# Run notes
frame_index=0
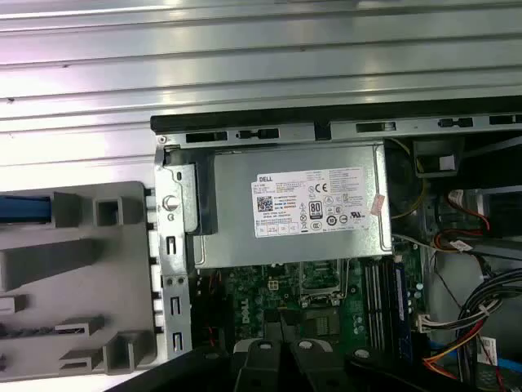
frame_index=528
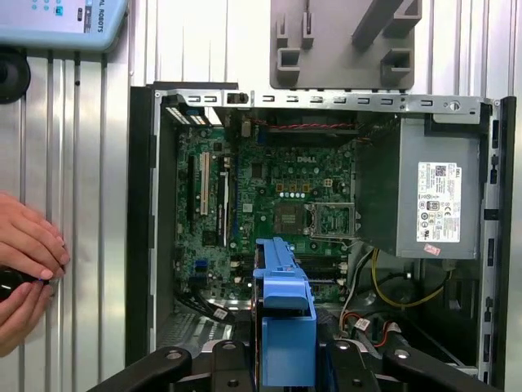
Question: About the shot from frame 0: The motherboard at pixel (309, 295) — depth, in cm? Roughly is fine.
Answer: I'd estimate 35 cm.

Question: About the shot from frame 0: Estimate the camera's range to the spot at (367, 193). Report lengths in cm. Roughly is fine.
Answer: Maybe 22 cm.

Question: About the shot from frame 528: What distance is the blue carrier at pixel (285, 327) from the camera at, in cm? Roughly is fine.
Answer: It's roughly 13 cm from the lens.

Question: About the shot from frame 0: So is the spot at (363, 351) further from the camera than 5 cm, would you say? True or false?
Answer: True.

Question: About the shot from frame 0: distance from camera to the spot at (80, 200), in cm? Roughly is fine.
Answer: 37 cm or so.

